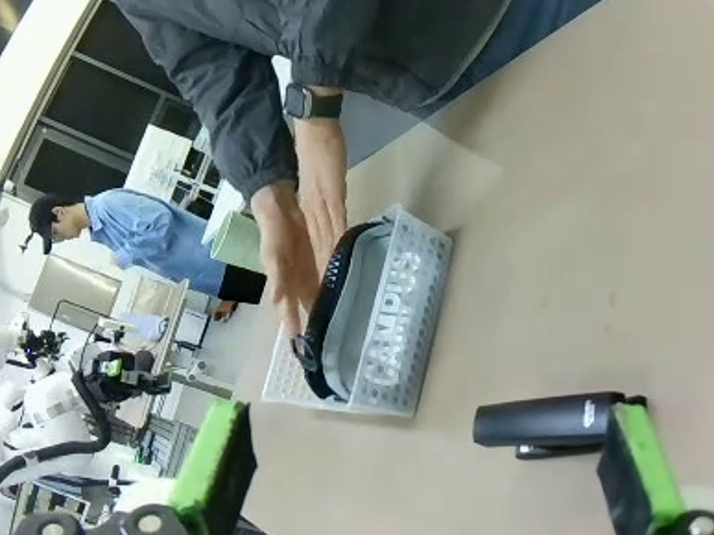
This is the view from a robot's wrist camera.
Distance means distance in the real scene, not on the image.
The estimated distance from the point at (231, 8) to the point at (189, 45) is 5.2 inches.
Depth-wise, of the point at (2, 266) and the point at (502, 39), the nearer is the point at (502, 39).
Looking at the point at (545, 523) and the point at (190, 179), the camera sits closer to the point at (545, 523).
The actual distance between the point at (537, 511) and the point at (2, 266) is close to 224.8 inches.
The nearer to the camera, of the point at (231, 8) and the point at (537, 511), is the point at (537, 511).
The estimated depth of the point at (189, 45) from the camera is 34.0 inches.
